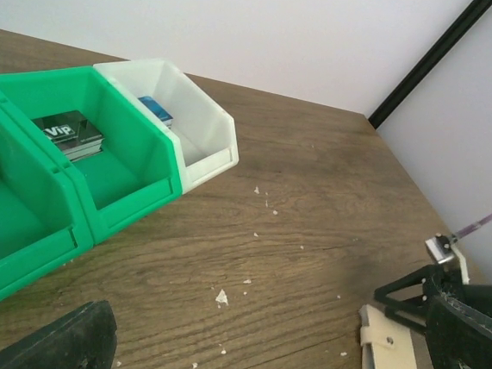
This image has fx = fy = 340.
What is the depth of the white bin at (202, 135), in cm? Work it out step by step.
Real size: about 18.8 cm
Edge pixels: (140, 60), (221, 173)
Apparent size = sqrt((221 - 140)^2 + (173 - 60)^2) = 139 px
Distance = focal length * real size / apparent size = 340 * 18.8 / 139 = 46.0 cm
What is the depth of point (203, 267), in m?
0.392
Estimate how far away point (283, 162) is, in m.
0.611
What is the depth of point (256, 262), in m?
0.435
